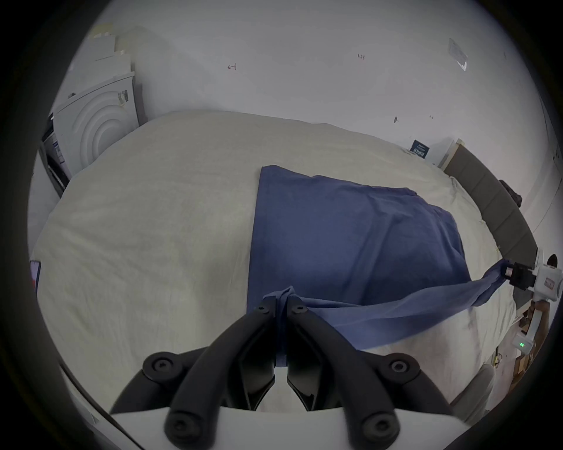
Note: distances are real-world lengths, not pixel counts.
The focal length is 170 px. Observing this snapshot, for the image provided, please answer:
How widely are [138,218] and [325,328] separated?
1.105 feet

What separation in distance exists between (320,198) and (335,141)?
40.4cm

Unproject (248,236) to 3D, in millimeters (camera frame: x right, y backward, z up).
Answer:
(-52, -255, -17)

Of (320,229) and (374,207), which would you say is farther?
(374,207)

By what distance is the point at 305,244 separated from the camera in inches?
10.24

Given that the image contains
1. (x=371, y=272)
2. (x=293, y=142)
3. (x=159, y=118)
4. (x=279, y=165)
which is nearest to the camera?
(x=371, y=272)

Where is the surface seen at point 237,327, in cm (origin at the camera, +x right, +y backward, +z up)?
(-2.2, -7.1, -5.1)

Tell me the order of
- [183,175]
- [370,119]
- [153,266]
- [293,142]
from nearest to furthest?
[153,266] < [183,175] < [293,142] < [370,119]

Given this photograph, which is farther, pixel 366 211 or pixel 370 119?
pixel 370 119

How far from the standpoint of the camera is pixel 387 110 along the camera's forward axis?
692 mm

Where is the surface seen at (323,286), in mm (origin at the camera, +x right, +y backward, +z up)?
(60, -222, -87)

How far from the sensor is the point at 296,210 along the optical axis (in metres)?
0.302

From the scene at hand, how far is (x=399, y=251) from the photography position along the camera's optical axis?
277 mm

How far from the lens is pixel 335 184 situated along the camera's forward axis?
0.370 meters

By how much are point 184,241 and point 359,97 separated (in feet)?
3.378

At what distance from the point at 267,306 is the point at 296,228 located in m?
0.191

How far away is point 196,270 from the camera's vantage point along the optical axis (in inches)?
8.10

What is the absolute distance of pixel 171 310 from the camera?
0.542ft

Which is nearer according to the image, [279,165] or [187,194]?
[187,194]

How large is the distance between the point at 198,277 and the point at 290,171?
293mm

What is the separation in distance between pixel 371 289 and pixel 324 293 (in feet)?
0.265

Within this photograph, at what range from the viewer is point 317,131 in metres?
0.654

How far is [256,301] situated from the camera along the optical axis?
0.195m
